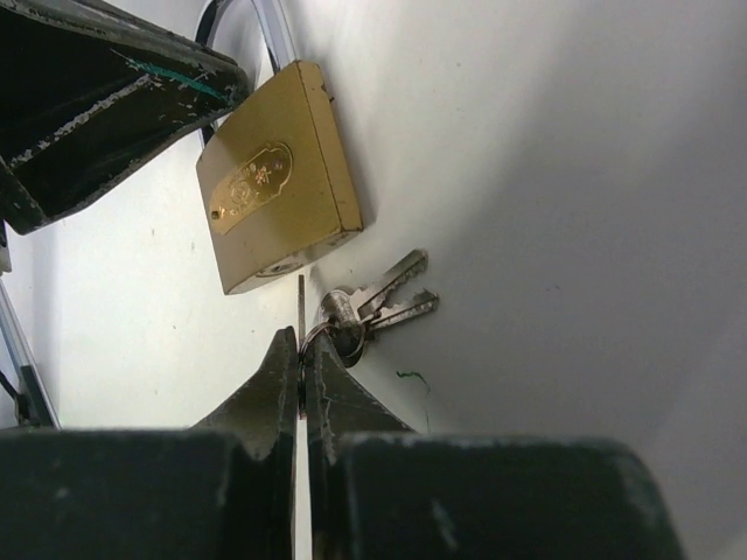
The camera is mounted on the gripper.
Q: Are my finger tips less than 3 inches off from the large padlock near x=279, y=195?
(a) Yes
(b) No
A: (a)
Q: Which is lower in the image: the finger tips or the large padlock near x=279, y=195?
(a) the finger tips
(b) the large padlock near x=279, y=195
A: (a)
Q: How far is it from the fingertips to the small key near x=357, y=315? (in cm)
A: 1.8 centimeters
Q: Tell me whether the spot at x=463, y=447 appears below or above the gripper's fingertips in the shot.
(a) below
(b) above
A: (a)
